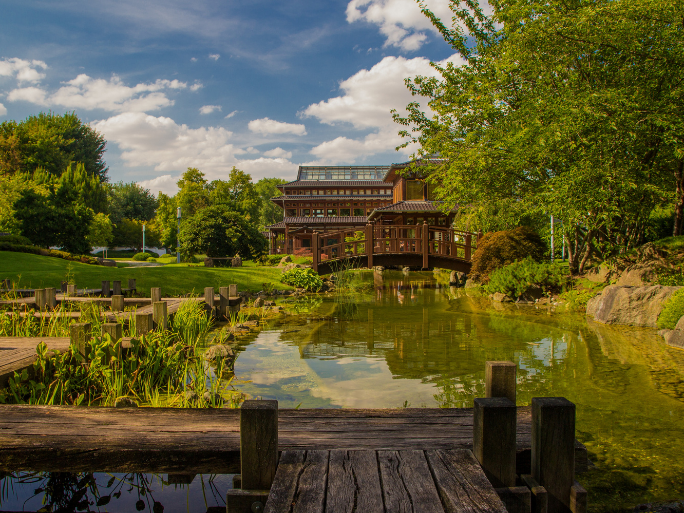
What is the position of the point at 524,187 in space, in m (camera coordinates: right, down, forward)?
(5.23, -1.97, 13.19)

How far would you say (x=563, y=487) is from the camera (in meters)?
2.30

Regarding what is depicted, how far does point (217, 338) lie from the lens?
773 cm

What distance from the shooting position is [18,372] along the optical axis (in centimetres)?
414

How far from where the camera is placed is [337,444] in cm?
262

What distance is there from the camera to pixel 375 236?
2837 cm

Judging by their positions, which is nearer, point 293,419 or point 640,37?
point 293,419

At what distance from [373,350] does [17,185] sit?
29.3 metres

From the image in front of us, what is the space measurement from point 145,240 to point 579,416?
51101mm

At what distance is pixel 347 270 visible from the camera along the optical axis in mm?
15487

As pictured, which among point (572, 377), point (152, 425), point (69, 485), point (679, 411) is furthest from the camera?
point (572, 377)

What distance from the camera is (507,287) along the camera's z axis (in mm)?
13517

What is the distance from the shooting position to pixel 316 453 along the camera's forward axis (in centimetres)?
242

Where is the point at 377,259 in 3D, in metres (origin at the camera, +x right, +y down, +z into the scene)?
(1.32, 0.10, 17.22)

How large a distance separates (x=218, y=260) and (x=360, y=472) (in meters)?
19.6

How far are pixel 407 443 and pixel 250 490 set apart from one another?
0.94 m

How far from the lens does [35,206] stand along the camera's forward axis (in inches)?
907

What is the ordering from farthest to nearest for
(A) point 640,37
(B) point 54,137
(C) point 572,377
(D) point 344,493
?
1. (B) point 54,137
2. (A) point 640,37
3. (C) point 572,377
4. (D) point 344,493

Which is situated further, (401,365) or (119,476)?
(401,365)

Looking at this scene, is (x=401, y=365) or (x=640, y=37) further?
(x=640, y=37)

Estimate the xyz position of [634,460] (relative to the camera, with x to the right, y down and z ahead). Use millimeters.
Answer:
(2339, 1635, 3686)

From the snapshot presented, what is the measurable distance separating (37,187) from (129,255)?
1869 centimetres

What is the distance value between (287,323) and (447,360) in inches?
166
